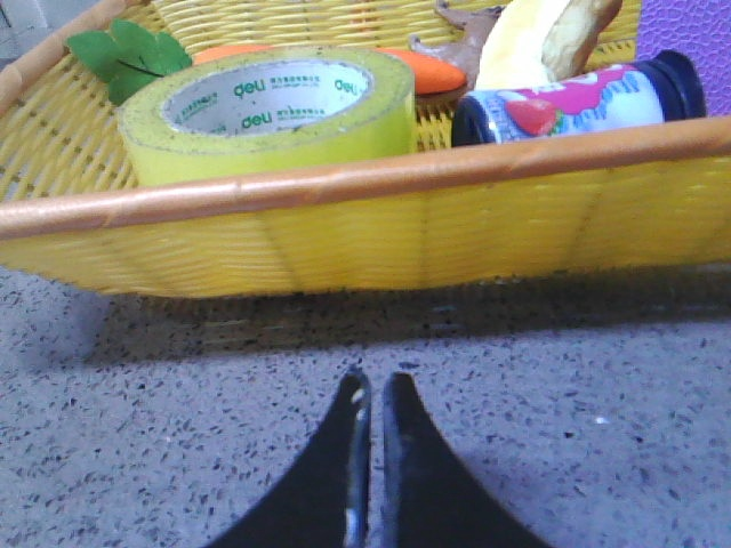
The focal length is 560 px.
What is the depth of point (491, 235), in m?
0.158
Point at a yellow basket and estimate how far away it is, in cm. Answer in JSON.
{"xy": [377, 228], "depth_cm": 15.1}
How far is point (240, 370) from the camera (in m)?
0.180
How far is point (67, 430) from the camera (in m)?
0.168
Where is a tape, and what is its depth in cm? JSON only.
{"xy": [268, 109], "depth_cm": 25.6}
